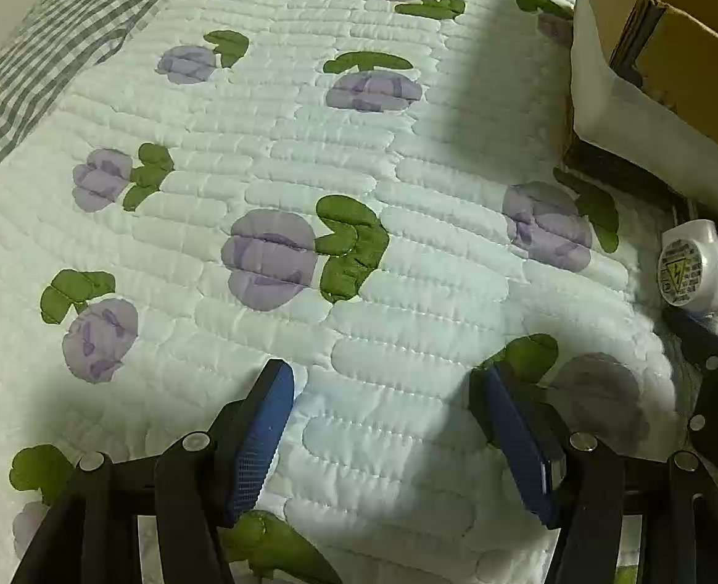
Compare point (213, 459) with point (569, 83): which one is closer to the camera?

Point (213, 459) sits closer.

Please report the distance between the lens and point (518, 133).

17.0 centimeters from the camera.

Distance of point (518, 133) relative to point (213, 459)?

19.0 centimeters

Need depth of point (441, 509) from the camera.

Estimated at 10.2 centimeters.

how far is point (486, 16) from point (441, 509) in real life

approx 28.4 centimeters

